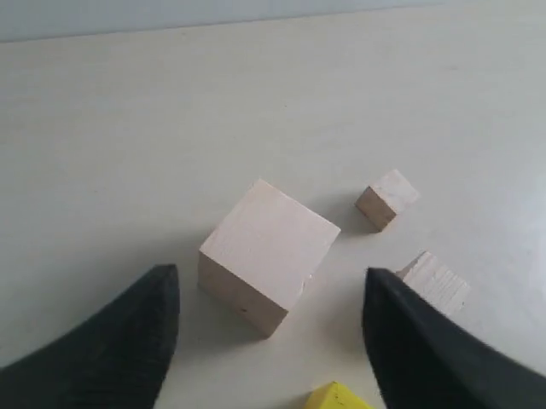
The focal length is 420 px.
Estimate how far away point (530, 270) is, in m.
0.433
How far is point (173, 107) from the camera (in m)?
0.471
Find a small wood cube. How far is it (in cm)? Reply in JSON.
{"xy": [386, 198], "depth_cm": 40.2}
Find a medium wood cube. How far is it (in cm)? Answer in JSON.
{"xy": [435, 280], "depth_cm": 34.3}
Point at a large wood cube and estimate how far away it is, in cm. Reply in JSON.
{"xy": [266, 256], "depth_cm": 30.6}
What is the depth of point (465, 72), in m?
0.593
